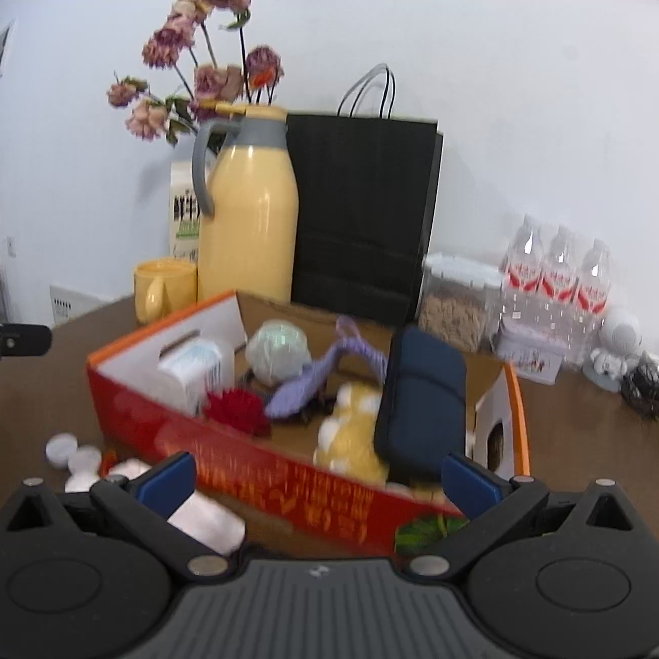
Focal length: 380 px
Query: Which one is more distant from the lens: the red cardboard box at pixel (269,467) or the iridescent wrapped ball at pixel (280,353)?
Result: iridescent wrapped ball
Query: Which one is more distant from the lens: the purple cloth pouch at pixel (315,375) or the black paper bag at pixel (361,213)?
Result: black paper bag
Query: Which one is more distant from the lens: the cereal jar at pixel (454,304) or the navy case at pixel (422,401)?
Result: cereal jar
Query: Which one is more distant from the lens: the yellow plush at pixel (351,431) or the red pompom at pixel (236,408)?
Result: red pompom
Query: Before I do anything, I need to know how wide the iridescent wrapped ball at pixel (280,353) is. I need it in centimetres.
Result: 6.3
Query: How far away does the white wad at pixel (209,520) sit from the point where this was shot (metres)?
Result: 0.226
